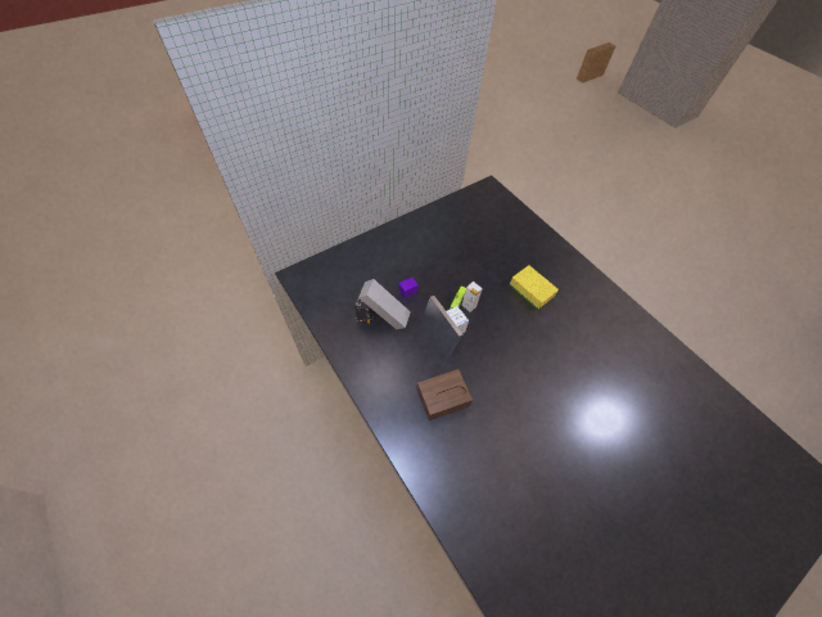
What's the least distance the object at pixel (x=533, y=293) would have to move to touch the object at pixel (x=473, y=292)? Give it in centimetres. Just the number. 11.4
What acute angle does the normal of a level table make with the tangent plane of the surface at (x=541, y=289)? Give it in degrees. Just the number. 89
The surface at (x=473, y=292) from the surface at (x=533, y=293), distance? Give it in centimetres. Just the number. 16.6
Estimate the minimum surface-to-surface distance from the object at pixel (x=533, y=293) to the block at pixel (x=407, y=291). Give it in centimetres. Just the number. 23.9
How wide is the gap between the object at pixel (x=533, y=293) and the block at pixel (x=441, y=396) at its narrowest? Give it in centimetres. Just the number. 27.9
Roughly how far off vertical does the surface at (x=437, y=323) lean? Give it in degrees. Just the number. 13
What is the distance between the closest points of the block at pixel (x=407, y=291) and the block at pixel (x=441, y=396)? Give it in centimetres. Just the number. 23.3
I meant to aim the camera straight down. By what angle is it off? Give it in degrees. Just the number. 33
